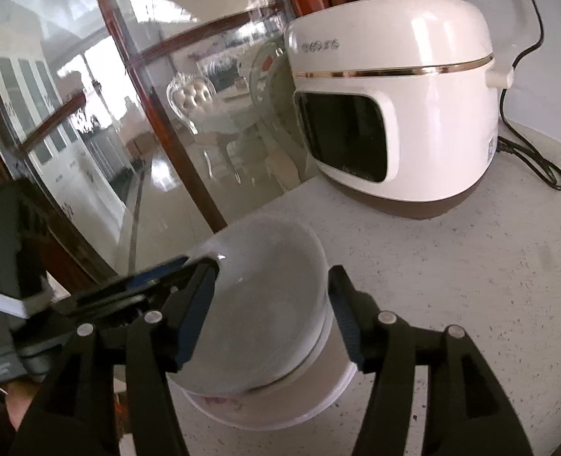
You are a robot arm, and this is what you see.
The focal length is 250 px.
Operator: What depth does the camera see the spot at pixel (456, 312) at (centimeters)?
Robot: It's roughly 16 centimeters from the lens.
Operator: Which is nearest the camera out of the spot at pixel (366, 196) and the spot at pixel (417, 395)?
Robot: That's the spot at pixel (417, 395).
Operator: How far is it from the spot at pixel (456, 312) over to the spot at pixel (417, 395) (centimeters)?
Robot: I'd say 8 centimeters.
